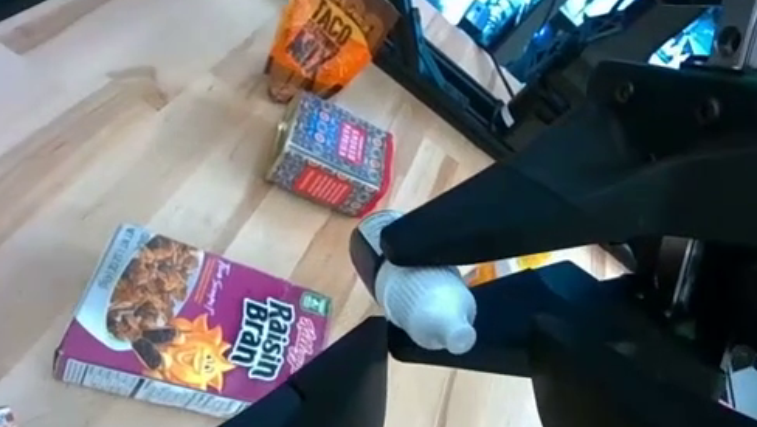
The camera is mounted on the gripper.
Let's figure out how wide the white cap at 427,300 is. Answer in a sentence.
It's about 0.8 in across.

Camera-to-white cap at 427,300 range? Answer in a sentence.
I'd say 3.8 in.

